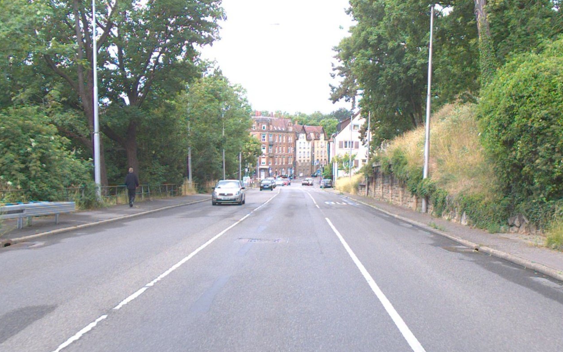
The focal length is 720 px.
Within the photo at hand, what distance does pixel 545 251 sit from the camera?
14.8 meters

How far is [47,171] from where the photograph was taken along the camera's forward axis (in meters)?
25.4

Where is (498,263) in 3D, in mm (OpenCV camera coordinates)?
(4259, 1632, 13976)

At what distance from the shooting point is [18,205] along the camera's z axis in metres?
19.8

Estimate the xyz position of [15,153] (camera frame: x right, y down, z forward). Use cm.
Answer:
(-898, -72, 2470)

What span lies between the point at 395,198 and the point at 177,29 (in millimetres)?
16120

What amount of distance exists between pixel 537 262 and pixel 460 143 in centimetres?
2023

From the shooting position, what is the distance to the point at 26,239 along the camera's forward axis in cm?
1767

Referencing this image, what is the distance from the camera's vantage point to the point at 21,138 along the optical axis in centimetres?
2466

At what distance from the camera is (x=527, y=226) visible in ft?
67.1

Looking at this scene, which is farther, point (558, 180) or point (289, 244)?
point (558, 180)

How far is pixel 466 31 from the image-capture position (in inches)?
1490

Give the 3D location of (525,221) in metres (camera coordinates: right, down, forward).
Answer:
(7.05, 1.26, 20.60)

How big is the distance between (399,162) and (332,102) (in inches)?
1498

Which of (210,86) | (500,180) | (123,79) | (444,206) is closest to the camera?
(500,180)

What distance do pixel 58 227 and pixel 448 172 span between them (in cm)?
1568

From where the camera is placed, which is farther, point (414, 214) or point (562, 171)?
point (414, 214)

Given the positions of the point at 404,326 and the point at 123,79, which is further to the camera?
the point at 123,79

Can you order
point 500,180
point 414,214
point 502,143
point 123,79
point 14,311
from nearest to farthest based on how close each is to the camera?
point 14,311 < point 502,143 < point 500,180 < point 414,214 < point 123,79

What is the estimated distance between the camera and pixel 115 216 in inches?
1087

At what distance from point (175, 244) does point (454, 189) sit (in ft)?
45.4

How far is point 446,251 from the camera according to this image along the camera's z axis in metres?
16.1

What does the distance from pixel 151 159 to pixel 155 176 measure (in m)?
3.47
